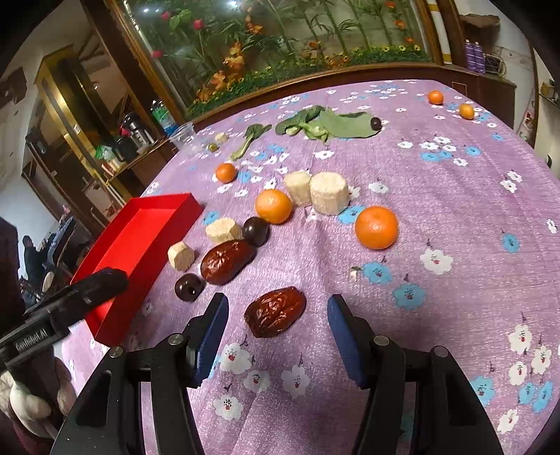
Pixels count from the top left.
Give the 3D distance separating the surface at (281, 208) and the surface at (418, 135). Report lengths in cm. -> roughly 23.7 cm
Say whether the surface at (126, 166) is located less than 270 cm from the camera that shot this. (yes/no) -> yes
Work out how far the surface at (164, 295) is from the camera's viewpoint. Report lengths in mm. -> roughly 214 mm
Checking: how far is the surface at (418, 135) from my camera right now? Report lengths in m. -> roughly 0.233 m
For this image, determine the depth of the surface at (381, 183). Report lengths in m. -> roughly 0.200 m
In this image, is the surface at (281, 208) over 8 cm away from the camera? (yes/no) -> yes
